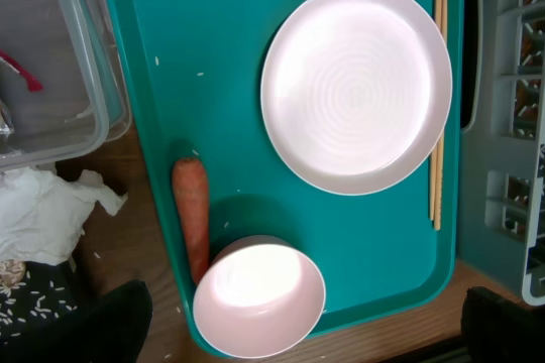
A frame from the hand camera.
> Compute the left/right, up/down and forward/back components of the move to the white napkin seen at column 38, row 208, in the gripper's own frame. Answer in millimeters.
180 mm to the left, then 39 mm down, then 117 mm forward.
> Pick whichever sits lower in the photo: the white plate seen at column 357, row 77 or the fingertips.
The fingertips.
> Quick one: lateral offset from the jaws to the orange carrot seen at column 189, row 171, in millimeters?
97 mm to the left.
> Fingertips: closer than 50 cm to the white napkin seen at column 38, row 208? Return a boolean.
True
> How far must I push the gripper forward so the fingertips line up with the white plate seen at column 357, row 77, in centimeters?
24.7 cm.
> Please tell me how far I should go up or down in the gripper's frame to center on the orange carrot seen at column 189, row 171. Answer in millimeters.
38 mm down.
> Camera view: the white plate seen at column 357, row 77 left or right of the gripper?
Right.
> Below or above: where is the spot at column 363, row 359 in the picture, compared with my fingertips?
Below.
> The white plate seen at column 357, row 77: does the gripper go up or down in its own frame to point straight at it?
Up.
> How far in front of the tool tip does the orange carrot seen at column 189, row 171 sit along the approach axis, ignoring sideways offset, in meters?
0.174 m.
